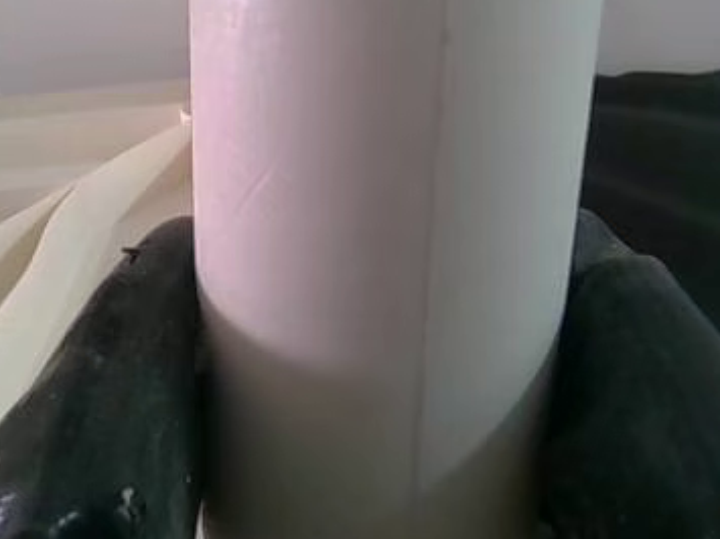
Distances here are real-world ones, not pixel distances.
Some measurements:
Based on this photo, what's the distance between the point at (674, 86) and the point at (485, 333)?
513 mm.
Find the distance between the point at (698, 404) and the point at (305, 434).
30 mm.
Determine whether the point at (136, 414) or the point at (674, 86) is closer to the camera.
The point at (136, 414).
Tell me the distance from the viewpoint to the point at (270, 69).
63 mm.
